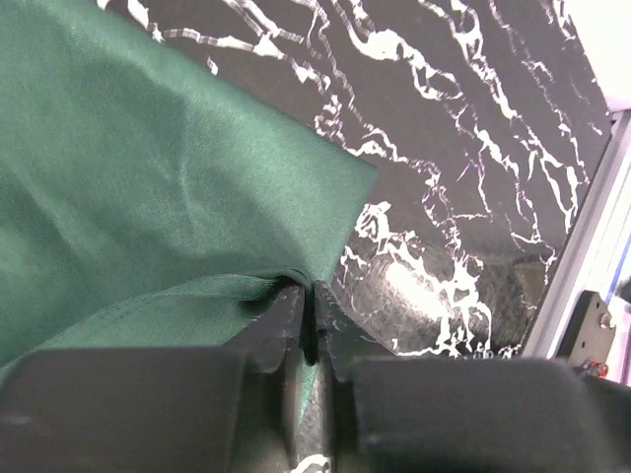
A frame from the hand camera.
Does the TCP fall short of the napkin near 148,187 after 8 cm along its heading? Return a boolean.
False
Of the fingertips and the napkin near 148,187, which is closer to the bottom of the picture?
The fingertips.
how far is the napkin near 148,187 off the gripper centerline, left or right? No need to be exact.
Left: 0.07 m.
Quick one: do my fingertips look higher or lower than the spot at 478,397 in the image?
Higher.
